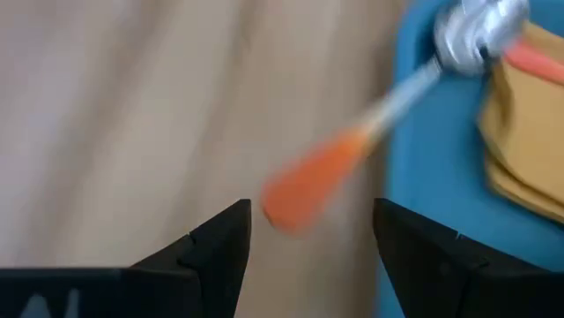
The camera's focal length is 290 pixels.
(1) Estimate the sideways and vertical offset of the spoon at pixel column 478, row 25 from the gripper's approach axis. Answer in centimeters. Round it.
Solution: 10 centimeters to the right, 7 centimeters up
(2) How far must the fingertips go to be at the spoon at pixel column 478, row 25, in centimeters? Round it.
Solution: roughly 15 centimeters
